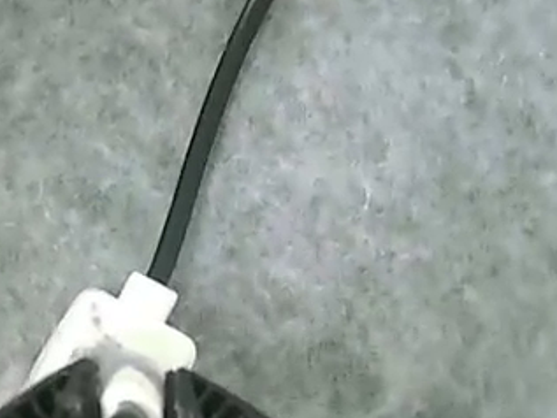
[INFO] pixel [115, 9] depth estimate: 183 millimeters
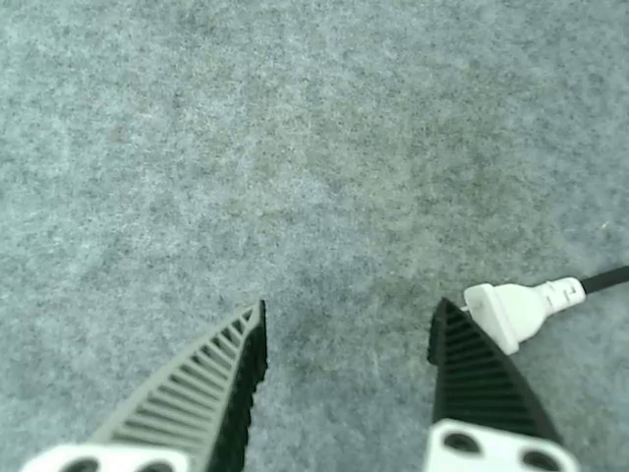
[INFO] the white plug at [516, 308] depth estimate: 147 millimeters
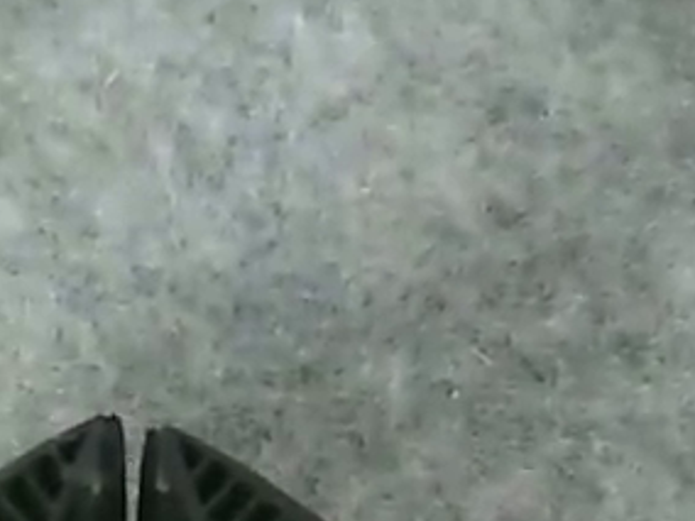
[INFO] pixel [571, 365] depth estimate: 165 millimeters
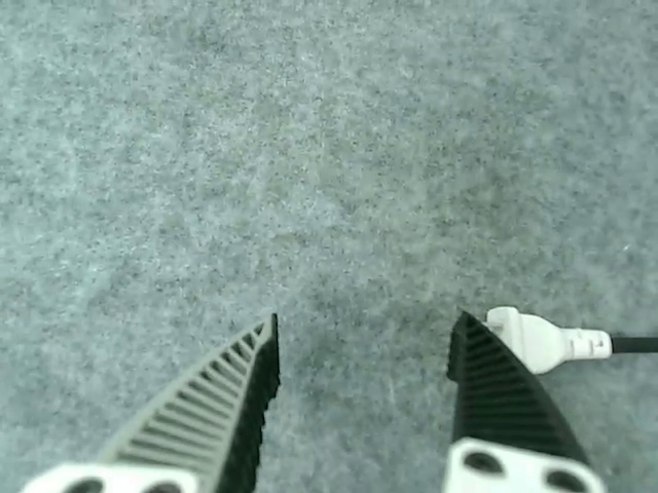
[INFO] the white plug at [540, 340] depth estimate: 149 millimeters
